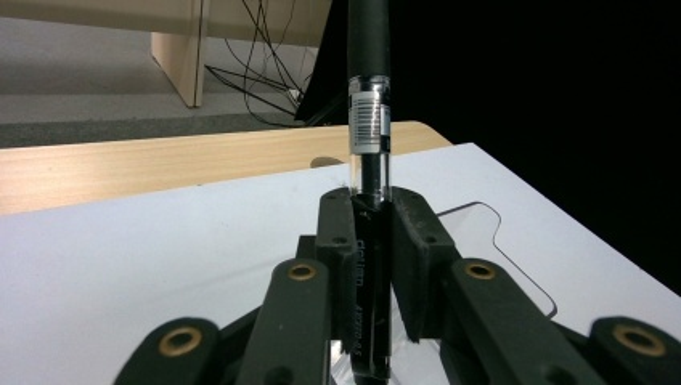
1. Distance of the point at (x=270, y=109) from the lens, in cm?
179.4
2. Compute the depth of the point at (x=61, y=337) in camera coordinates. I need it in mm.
167
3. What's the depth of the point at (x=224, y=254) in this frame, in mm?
233
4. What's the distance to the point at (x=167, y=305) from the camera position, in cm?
19.5
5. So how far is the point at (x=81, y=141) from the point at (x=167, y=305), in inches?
52.7
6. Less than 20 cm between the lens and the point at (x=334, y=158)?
No
